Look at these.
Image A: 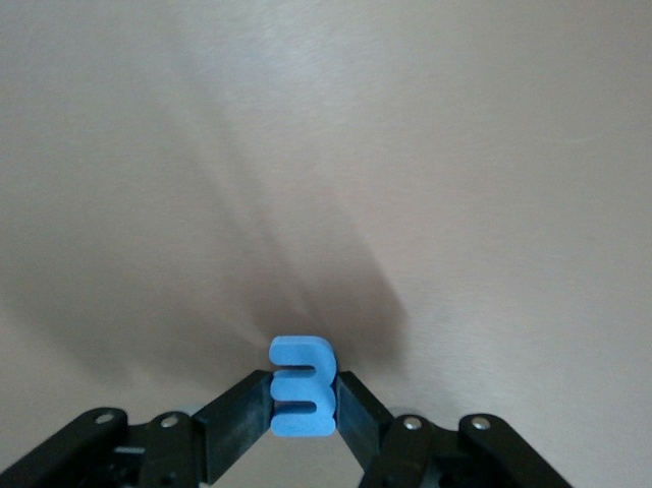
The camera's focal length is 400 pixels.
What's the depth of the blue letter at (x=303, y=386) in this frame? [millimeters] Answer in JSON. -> {"answer_mm": 138}
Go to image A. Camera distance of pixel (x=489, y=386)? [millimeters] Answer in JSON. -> {"answer_mm": 158}
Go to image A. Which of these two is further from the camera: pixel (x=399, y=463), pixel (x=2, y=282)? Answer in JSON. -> {"answer": "pixel (x=2, y=282)"}
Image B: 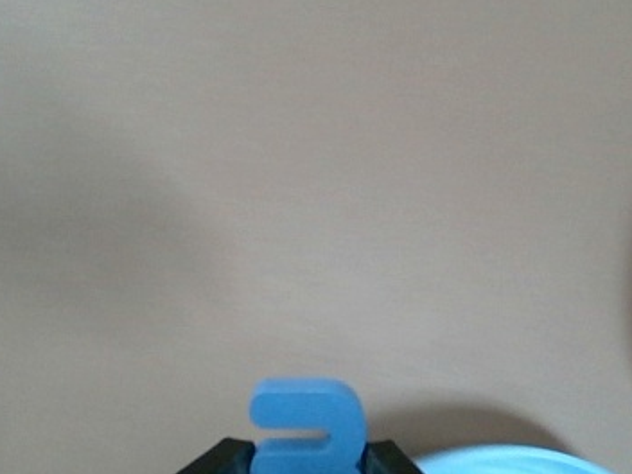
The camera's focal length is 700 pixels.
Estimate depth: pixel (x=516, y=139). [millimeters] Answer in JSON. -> {"answer_mm": 254}
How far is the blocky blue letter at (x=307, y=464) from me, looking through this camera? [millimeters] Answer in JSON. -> {"answer_mm": 137}
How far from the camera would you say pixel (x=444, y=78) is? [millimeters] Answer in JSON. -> {"answer_mm": 245}
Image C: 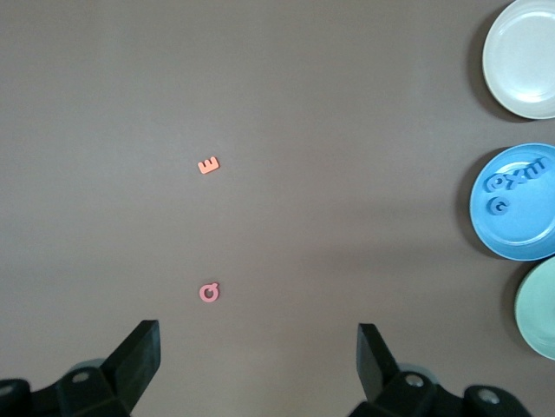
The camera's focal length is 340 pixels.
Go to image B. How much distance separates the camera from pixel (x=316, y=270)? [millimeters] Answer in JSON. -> {"answer_mm": 241}
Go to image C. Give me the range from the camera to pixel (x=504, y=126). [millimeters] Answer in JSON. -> {"answer_mm": 572}
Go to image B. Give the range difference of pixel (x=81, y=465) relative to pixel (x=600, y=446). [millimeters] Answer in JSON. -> {"answer_mm": -50}
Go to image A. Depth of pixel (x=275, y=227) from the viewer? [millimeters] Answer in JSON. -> {"answer_mm": 147}
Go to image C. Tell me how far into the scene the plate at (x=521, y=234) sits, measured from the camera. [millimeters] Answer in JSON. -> {"answer_mm": 583}
